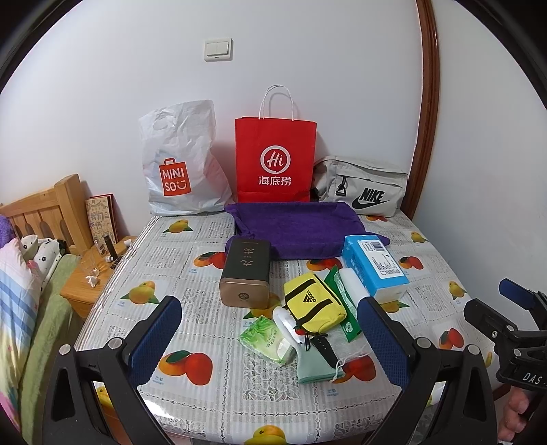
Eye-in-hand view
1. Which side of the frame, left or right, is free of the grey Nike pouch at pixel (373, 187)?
left
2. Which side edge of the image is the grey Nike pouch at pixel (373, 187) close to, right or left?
right
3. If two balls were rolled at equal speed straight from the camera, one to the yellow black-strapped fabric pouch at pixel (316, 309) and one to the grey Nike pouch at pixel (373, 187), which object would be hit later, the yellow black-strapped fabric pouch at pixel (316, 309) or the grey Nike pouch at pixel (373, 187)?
the grey Nike pouch
